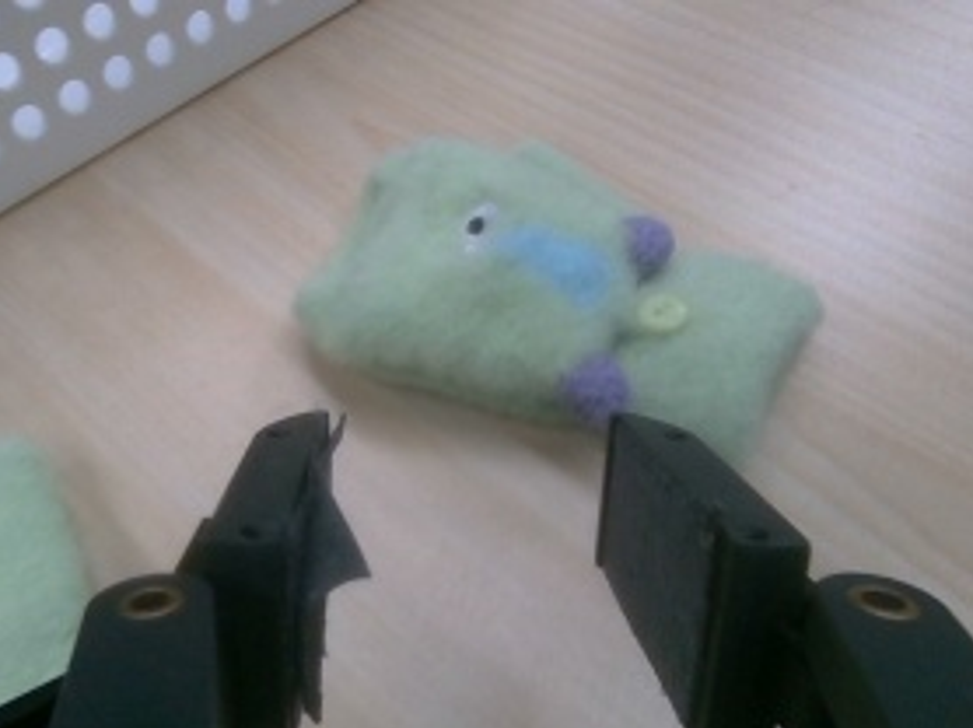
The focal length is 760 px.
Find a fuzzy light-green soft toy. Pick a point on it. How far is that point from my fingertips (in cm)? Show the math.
Where the fingertips would meet: at (457, 464), depth ≈ 11.2 cm
Fuzzy light-green soft toy: at (505, 292), depth ≈ 16.1 cm
Ahead = object depth - fingertip depth = 16.1 - 11.2 = 4.9 cm
Right of the fingertips ≈ 1.4 cm
Down from the fingertips ≈ -3.4 cm
Straight-line distance = √(ahead² + right² + down²) = √(4.9² + 1.4² + (-3.4)²) = 6.1 cm
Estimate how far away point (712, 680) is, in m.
0.074
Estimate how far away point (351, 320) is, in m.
0.167
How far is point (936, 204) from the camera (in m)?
0.205
